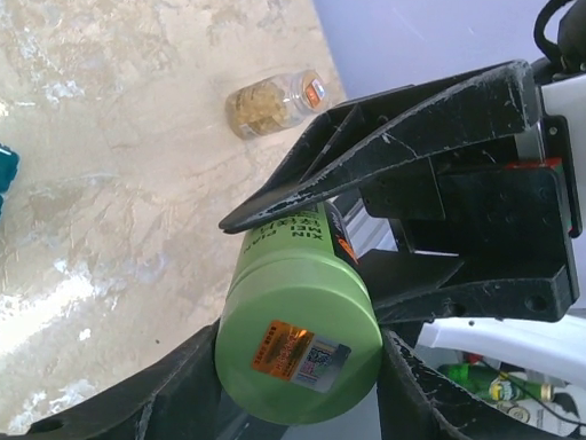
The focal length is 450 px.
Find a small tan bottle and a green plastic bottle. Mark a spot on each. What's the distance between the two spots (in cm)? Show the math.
Small tan bottle: pixel (272, 105), depth ≈ 41.8 cm
Green plastic bottle: pixel (298, 344), depth ≈ 12.7 cm
Gap across the image ≈ 17.4 cm
Depth gap = 41.8 - 12.7 = 29.1 cm
Distance = √(gap across the image² + depth gap²) = √(17.4² + 29.1²) = 33.9 cm
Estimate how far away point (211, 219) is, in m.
0.427
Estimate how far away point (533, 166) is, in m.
0.162
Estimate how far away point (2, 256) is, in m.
0.287
